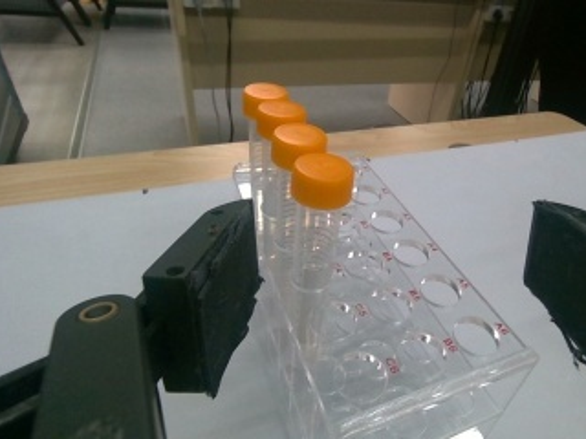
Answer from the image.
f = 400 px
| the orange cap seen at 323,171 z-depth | 13.0 centimetres |
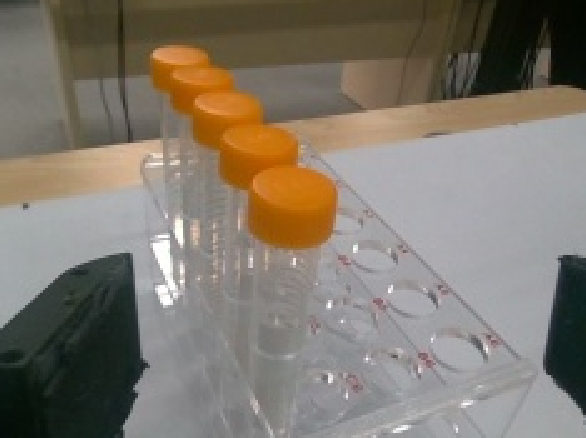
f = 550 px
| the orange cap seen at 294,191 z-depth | 12.6 centimetres |
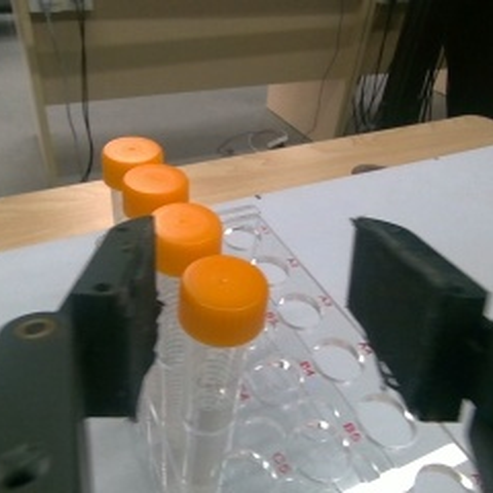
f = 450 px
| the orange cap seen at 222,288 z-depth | 10.0 centimetres |
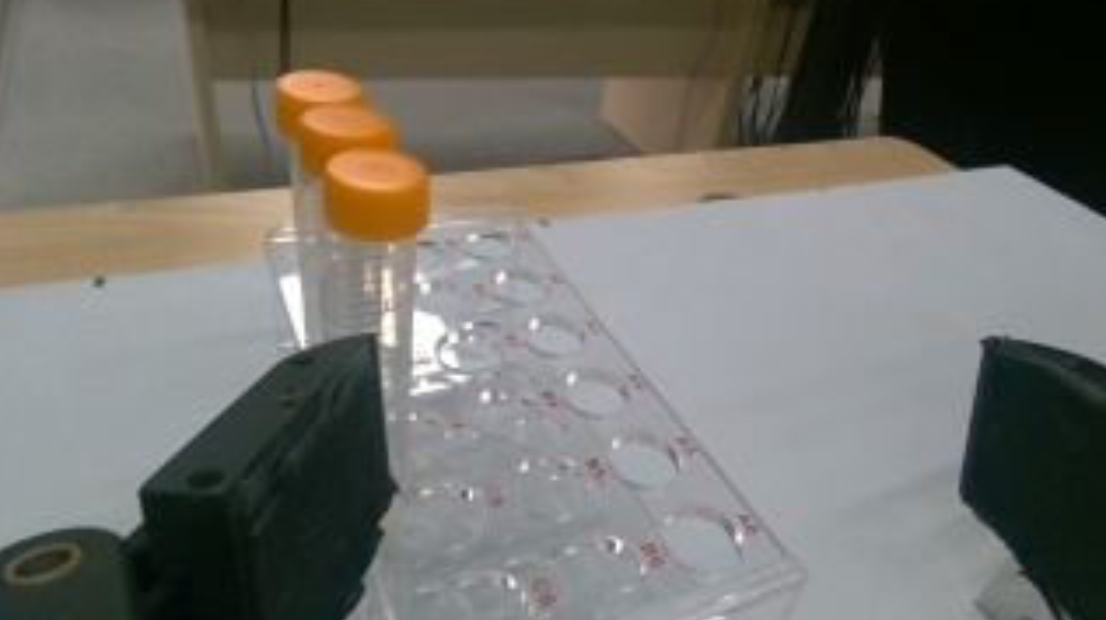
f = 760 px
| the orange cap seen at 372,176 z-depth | 15.0 centimetres |
